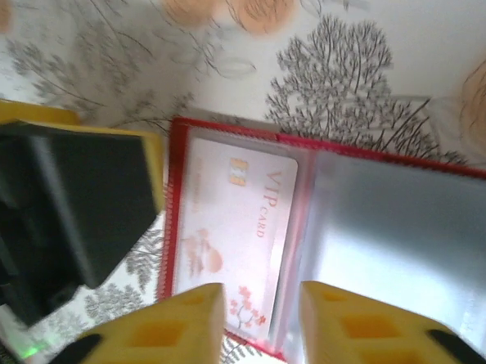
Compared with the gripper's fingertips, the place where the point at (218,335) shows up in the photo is lower.
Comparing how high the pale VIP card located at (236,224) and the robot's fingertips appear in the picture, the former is higher.
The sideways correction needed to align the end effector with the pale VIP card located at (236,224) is 0.011m left.
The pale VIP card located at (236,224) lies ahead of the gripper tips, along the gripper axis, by 0.056m.
